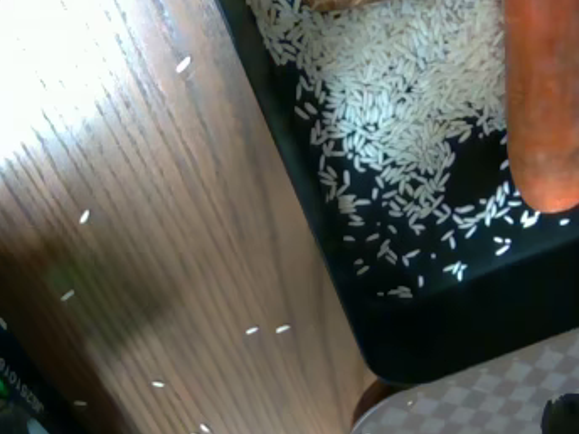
(1) Between the spot at (536,27) and the spot at (552,327), which is further from where the shot was taken?
Solution: The spot at (552,327).
(2) Between the spot at (281,91) and the spot at (394,357), which is further from where the shot was taken?
Solution: The spot at (394,357).
(3) Between the spot at (522,281) and the spot at (59,105), which is further from where the shot was taken?
Solution: The spot at (522,281).
(4) Is the spot at (297,147) more than 8.6 cm from where the picture was taken? (Y/N)
Solution: Y.
